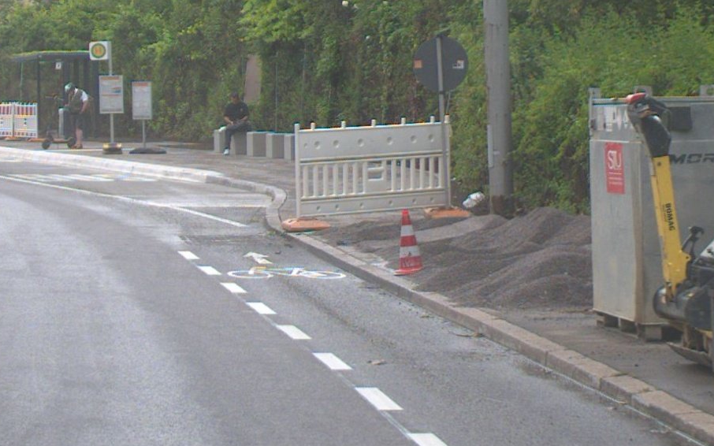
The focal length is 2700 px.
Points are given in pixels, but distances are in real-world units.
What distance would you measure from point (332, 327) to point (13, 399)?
5.06 m

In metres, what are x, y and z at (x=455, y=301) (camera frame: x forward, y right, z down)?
(19.47, 0.71, 0.56)

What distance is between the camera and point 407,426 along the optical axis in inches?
490

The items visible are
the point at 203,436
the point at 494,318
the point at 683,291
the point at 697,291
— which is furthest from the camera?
the point at 494,318

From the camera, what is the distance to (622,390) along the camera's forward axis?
1392 centimetres

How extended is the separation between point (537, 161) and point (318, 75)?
1292 inches

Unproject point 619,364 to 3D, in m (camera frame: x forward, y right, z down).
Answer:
(14.82, 1.42, 0.76)

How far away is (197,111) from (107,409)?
62039mm

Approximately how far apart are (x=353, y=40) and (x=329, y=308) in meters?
37.3

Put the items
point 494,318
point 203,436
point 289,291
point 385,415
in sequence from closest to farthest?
point 203,436, point 385,415, point 494,318, point 289,291

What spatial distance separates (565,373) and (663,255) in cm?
87

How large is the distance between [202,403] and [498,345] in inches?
164

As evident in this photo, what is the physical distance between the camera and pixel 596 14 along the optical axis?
95.0ft

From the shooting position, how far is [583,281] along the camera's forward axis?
18.6 m

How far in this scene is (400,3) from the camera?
52.6 metres

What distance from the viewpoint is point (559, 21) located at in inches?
1166

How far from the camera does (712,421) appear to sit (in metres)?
12.3

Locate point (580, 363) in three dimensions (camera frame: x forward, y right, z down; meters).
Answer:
(15.05, 1.23, 0.77)

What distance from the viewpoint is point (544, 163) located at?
92.8 feet

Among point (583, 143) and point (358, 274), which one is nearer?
point (358, 274)

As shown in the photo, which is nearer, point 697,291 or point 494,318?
point 697,291

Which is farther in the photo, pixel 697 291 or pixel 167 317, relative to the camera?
pixel 167 317

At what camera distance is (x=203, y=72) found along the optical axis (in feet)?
248
